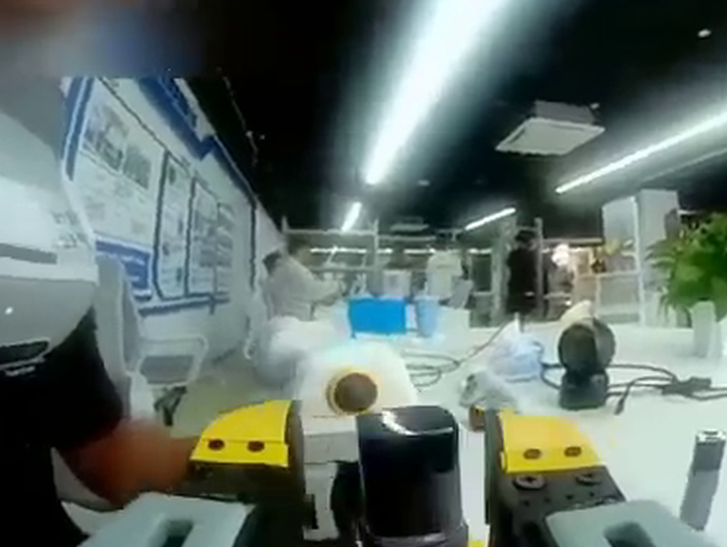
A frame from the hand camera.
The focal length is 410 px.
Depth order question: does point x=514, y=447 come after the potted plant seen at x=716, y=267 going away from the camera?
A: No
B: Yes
A
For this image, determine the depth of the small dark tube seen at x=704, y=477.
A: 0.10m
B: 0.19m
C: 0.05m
B
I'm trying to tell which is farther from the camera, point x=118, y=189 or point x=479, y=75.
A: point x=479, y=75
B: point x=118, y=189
A
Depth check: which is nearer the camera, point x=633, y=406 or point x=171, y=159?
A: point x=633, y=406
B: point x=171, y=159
A
